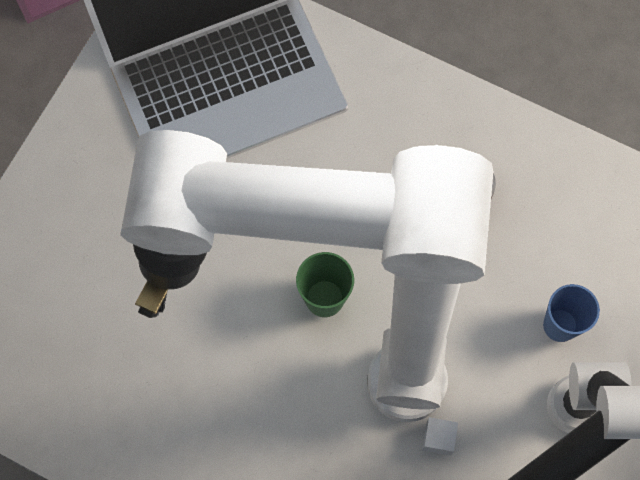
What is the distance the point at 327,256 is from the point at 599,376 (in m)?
0.39

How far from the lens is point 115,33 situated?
68.03 inches

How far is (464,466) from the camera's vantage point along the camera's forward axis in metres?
1.63

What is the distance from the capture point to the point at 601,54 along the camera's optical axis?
2850mm

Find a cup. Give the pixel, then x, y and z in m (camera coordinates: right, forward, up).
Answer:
(570, 313), at (0.352, 1.684, -0.103)

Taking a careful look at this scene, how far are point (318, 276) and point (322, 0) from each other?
4.481ft

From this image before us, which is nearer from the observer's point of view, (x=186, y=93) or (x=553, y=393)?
(x=553, y=393)

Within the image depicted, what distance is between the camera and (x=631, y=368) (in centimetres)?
166.7

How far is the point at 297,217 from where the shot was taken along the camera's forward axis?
1.00 meters

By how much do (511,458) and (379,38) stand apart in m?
0.65

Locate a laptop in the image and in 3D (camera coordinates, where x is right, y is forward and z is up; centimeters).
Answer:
[217,68], at (-15.3, 179.0, 25.6)

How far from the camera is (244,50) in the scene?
70.81 inches

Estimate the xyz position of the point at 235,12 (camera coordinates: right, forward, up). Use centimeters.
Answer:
(-12.7, 179.9, 34.1)

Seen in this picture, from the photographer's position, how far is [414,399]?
59.93 inches

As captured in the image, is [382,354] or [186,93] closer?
[382,354]

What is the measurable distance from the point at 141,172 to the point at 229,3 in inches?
30.32

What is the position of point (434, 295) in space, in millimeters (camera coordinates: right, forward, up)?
(105, 1095, -51)

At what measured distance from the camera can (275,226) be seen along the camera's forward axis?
40.02 inches
